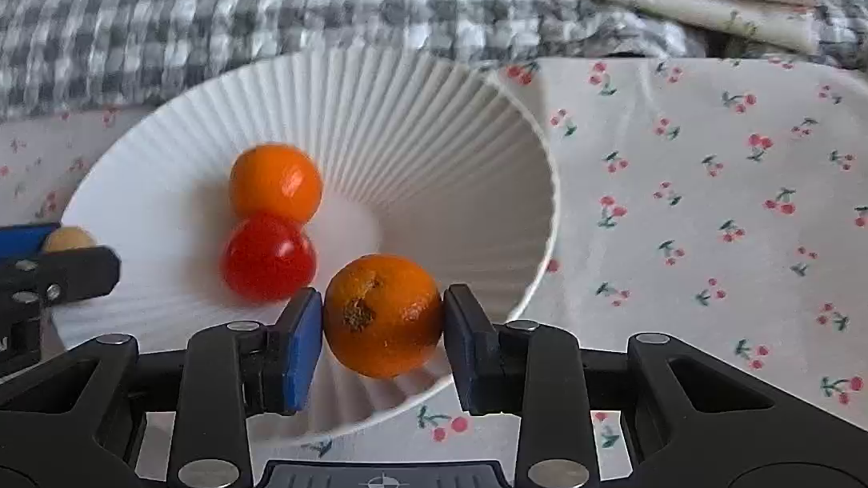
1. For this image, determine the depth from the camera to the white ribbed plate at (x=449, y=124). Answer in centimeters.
That's 27.4 centimeters.
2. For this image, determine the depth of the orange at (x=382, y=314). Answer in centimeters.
That's 12.8 centimeters.
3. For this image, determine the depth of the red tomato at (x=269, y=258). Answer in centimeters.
That's 22.5 centimeters.
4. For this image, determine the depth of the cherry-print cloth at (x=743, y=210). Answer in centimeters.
That's 23.4 centimeters.
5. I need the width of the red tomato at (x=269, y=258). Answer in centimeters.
Maybe 3.8 centimeters.
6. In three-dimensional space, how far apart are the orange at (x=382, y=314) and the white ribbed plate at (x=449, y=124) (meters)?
Around 0.158 meters.
